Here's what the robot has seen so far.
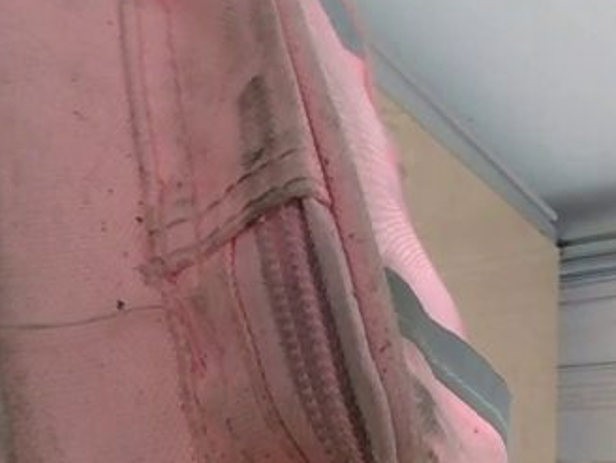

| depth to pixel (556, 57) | 23.9 inches. |
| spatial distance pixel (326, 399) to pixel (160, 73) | 2.4 inches. |
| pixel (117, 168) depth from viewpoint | 4.5 inches. |
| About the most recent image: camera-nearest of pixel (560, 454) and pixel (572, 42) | Pixel (572, 42). |
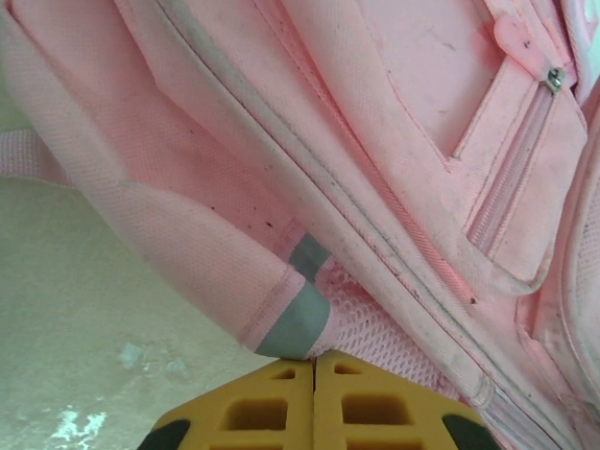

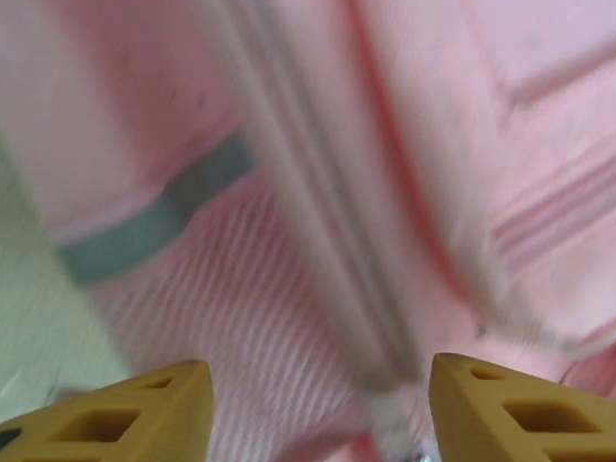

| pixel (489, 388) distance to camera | 2.9 inches. |
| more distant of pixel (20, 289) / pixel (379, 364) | Pixel (20, 289). |
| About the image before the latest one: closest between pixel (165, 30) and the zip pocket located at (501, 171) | Pixel (165, 30). |
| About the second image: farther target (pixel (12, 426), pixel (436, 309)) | Pixel (12, 426). |
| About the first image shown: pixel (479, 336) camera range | 23.4 inches. |
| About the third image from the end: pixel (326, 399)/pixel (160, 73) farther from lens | Pixel (160, 73). |
